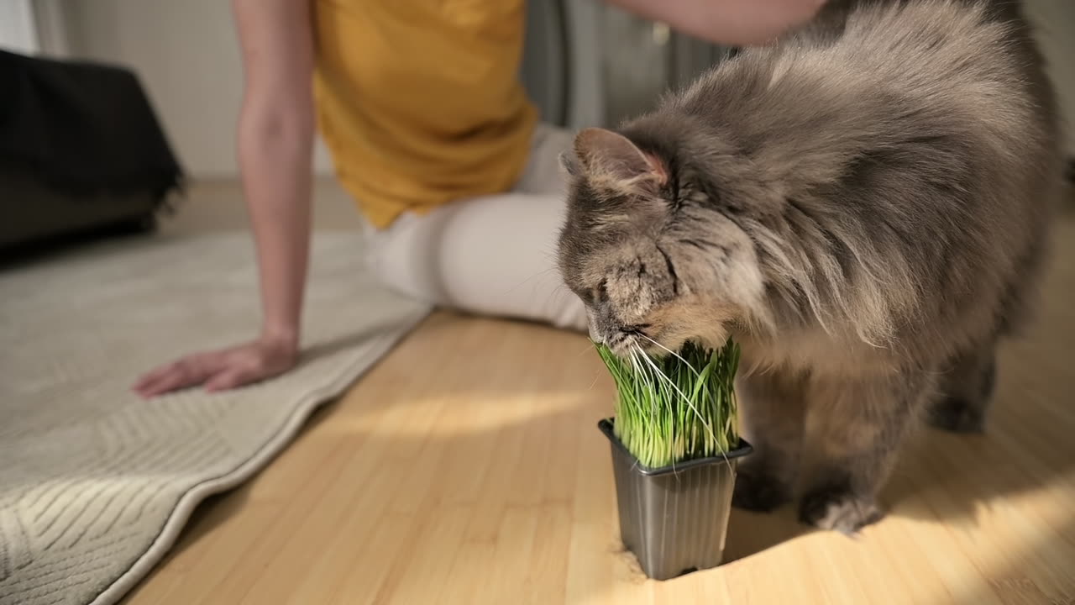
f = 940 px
**Determine the physical width of the grey plastic plant pot.
A. 89 millimeters
B. 41 millimeters
C. 19 millimeters
D. 197 millimeters**
A

**How wide is the cat grass, for grasping purposes?
A. 67 millimeters
B. 20 millimeters
C. 30 millimeters
D. 45 millimeters**
A

**Give me the direct distance from the grey plastic plant pot near 673,509 to the cat grass near 675,402.
A. 106 millimeters
B. 60 millimeters**
B

